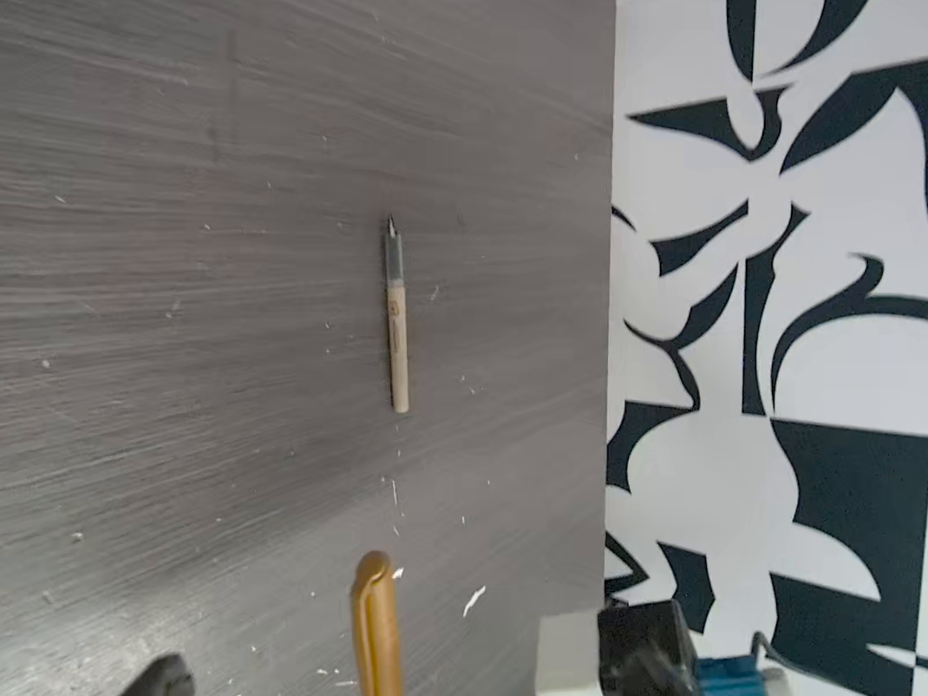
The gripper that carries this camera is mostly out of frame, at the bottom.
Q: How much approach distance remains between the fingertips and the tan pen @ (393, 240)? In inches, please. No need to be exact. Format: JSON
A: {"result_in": 12}
